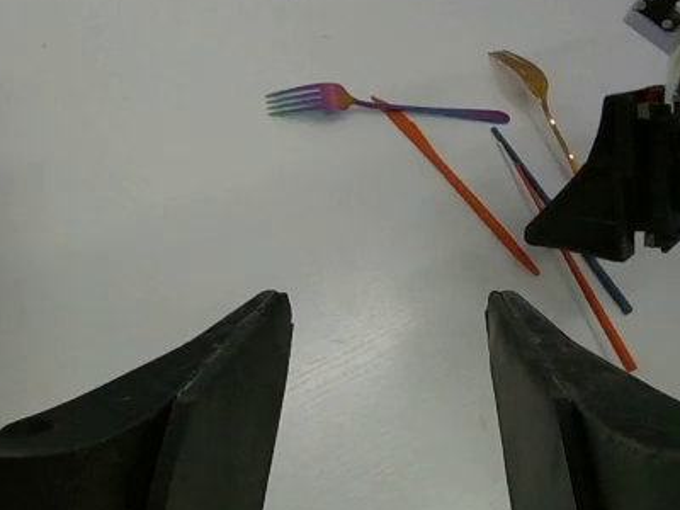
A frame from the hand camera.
Depth check: which is nearer the camera, the spot at pixel (374, 323) or the spot at pixel (249, 357)? -> The spot at pixel (249, 357)
the depth at the spot at pixel (548, 208)? -> Around 43 cm
Taking depth into account, what's the distance between the spot at pixel (58, 427) and the spot at pixel (548, 208)? -> Around 39 cm
Distance of the spot at pixel (58, 427) from the lens? -> Around 8 cm
The spot at pixel (505, 124) is how far from the camera? -> Around 55 cm
Distance, the spot at pixel (249, 357) to the spot at pixel (549, 315)? -> Around 40 cm
how far the spot at pixel (505, 124) from the spot at pixel (374, 323) -> Around 23 cm
camera to the spot at pixel (364, 306) distance pls -> Around 44 cm
